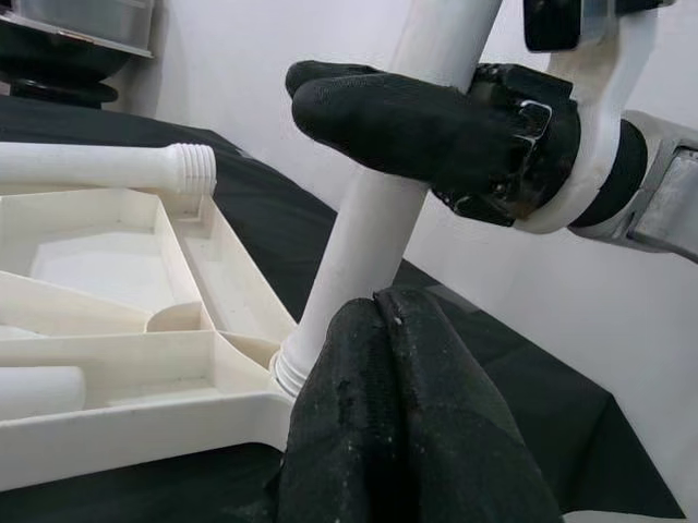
distance from camera to the point at (x=199, y=393)? (in inches) Round it. Approx. 9 inches.
In this picture, how far from the camera is the point at (x=122, y=277)? (in inches) Round it. Approx. 12 inches.
Judging from the image, how far is the point at (x=179, y=477) from the point at (x=376, y=398)? (in inches) Round it. Approx. 6 inches.
Could you estimate how far the point at (x=179, y=477) is from the camera? (in inches) Round it. Approx. 7 inches.
